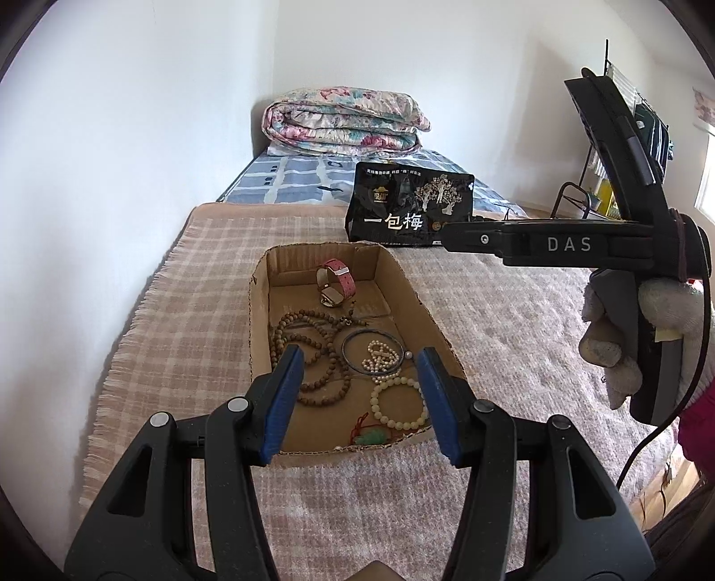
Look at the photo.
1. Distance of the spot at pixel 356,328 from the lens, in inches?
12.9 in
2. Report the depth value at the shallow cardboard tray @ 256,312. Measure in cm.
26.9 cm
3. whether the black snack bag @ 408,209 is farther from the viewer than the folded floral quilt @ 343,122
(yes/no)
No
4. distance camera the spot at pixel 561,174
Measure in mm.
1766 mm
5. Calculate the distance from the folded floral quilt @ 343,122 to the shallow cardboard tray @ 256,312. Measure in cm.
105.5 cm
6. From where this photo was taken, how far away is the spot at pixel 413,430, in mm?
227 mm
